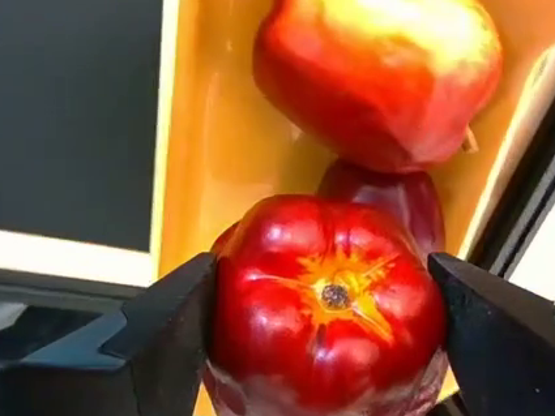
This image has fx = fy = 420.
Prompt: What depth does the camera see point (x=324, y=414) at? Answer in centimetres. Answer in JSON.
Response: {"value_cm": 8.3}

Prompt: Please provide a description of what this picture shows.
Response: The picture shows a shiny red, tomato-like object between dark gripper fingers, above an orange-tan surface on which other reddish, produce-like objects rest.

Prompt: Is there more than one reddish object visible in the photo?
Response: Yes, there is.

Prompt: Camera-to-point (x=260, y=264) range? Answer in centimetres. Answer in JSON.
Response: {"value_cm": 9.4}

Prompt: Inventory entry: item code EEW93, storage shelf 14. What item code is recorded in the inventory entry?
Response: EEW93

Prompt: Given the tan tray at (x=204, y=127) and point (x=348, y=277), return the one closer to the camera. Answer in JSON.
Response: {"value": "point (x=348, y=277)"}

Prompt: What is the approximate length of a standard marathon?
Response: A standard marathon is approximately 42.2 kilometres long.

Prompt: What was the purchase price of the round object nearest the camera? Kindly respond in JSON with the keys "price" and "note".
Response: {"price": null, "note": "The price cannot be determined from the photo."}

